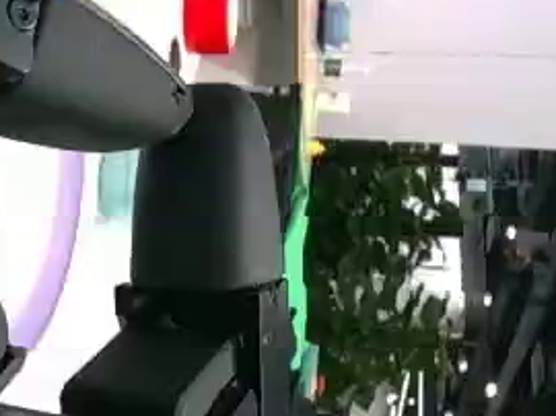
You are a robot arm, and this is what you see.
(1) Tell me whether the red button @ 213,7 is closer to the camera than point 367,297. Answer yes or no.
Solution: Yes.
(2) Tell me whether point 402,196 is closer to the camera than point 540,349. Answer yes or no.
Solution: Yes.
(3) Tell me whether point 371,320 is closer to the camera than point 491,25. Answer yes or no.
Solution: No.
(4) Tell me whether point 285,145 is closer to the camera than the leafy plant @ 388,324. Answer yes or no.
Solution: Yes.
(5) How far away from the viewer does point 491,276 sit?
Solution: Around 17.0 feet.
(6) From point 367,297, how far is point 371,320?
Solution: Around 0.5 feet.
